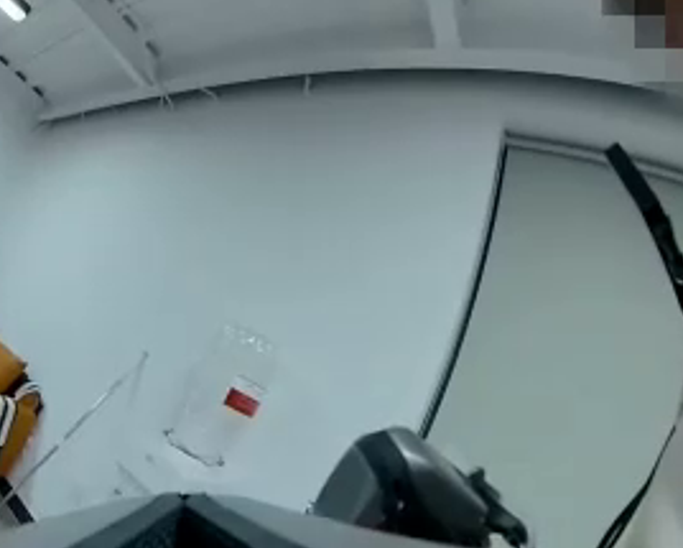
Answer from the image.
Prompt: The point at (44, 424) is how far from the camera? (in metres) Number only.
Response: 1.429

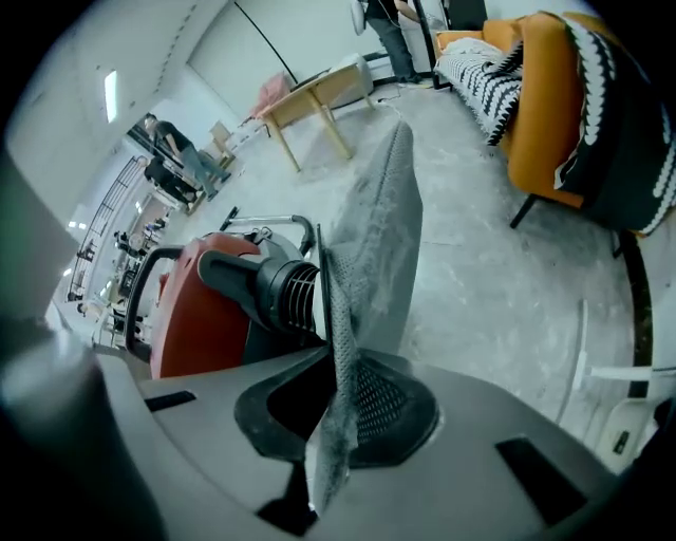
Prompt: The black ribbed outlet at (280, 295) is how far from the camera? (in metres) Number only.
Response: 0.100

